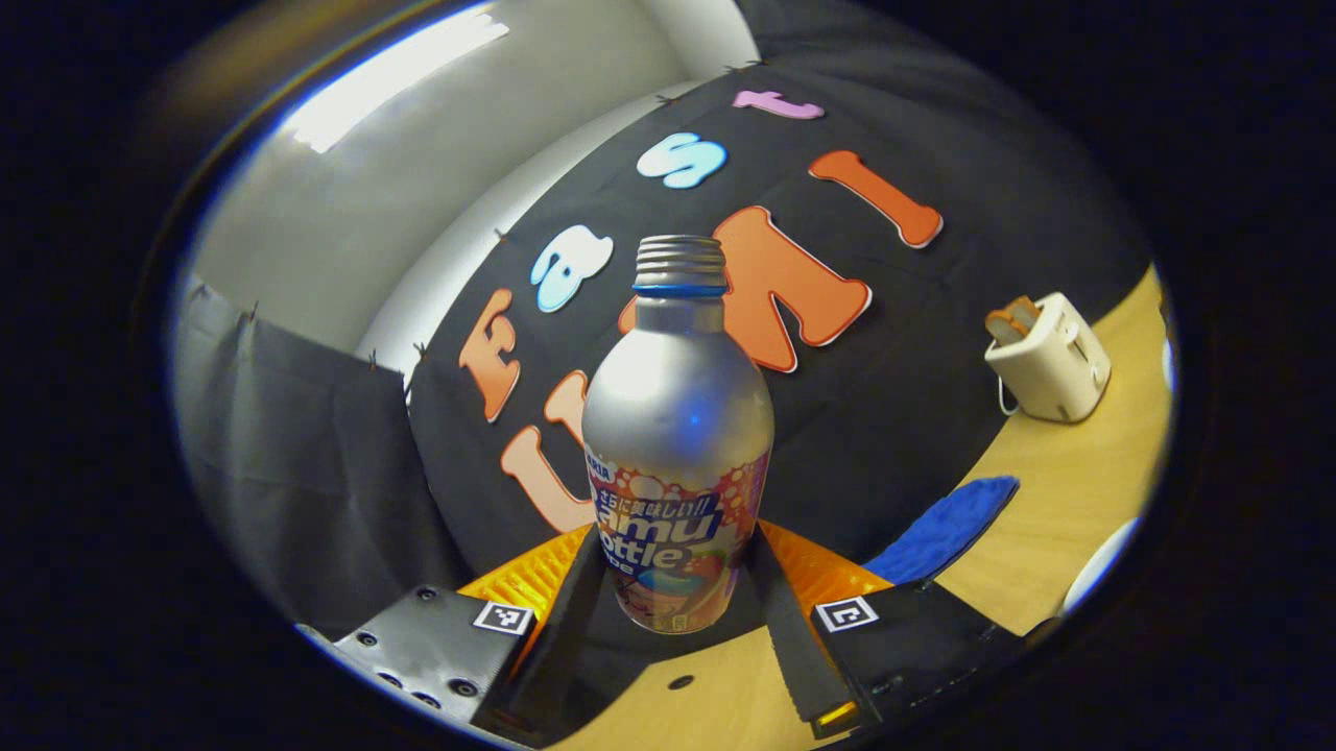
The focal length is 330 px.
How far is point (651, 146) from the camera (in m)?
0.694
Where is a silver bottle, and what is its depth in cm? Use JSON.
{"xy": [680, 413], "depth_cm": 8.1}
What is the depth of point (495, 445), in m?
0.660
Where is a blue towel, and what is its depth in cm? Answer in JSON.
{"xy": [921, 554], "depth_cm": 28.5}
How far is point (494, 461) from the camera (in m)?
0.649
